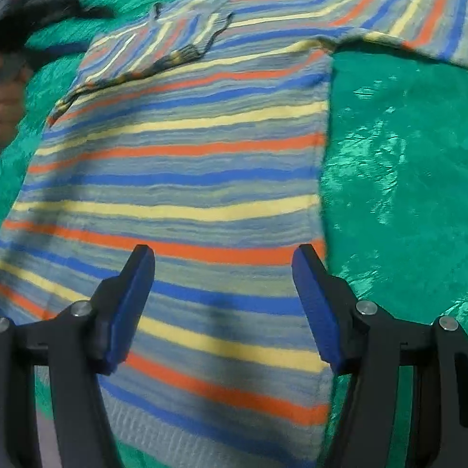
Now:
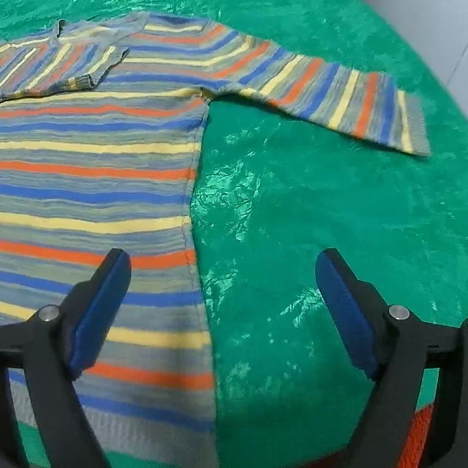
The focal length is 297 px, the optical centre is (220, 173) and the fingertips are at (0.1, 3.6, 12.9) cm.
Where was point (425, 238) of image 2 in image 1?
out of view
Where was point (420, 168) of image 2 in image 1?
out of view
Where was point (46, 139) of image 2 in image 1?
[149, 119]
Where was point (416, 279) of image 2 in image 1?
out of view
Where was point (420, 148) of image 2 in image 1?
out of view
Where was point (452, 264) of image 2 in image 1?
out of view
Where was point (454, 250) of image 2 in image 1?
out of view
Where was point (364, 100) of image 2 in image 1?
out of view
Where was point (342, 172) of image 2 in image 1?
out of view
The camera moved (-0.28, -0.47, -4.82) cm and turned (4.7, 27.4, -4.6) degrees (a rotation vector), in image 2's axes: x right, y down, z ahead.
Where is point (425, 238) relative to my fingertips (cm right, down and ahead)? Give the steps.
Same point in image 1: out of view, so can't triangulate
Depth by eye ≈ 19.3 cm
Right of the camera ≈ 16.5 cm
Down from the camera ≈ 5.2 cm
From the fingertips = (right, down, depth) − fingertips = (16.5, 5.2, 19.3) − (0.1, 3.6, 12.9) = (16.4, 1.6, 6.4) cm
Between the fingers? no
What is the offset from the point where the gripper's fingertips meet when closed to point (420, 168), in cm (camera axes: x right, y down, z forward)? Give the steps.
Same point in image 1: out of view, so can't triangulate
Depth by eye ≈ 23.8 cm
Right of the camera ≈ 19.2 cm
Down from the camera ≈ -0.5 cm
From the fingertips = (right, down, depth) − fingertips = (19.2, -0.5, 23.8) − (0.1, 3.6, 12.9) = (19.1, -4.1, 10.9) cm
Between the fingers? no
